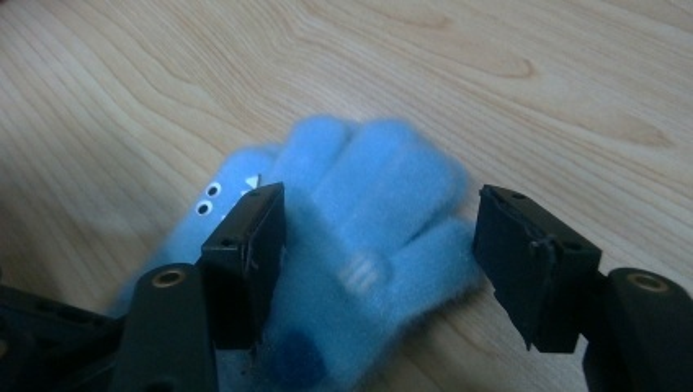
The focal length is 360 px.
Point column 664, row 62 — depth?
A) 22.5 centimetres
B) 7.8 centimetres
C) 13.3 centimetres
C
Point column 527, row 262 — depth?
A) 3.4 centimetres
B) 7.2 centimetres
B
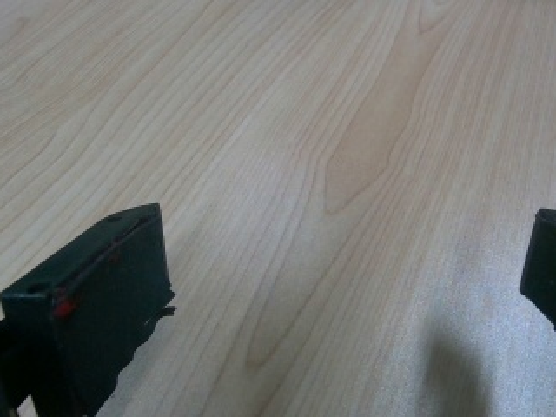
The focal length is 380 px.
Point column 21, row 218 — depth?
A) 15.3 centimetres
B) 7.3 centimetres
A
Point column 258, row 341 — depth?
A) 7.9 centimetres
B) 5.4 centimetres
C) 11.6 centimetres
D) 3.7 centimetres
C
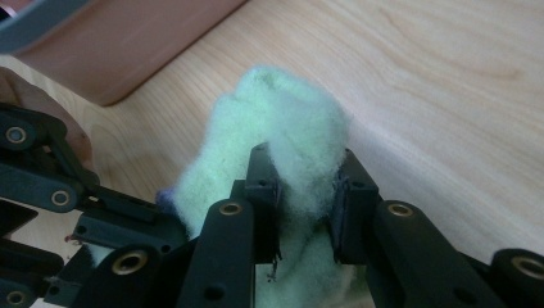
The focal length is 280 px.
Point column 110, row 212 — depth?
A) 18.2 centimetres
B) 3.6 centimetres
C) 10.6 centimetres
D) 6.2 centimetres
C
Point column 320, row 245 — depth?
A) 15.2 centimetres
B) 8.7 centimetres
C) 2.8 centimetres
D) 5.0 centimetres
B
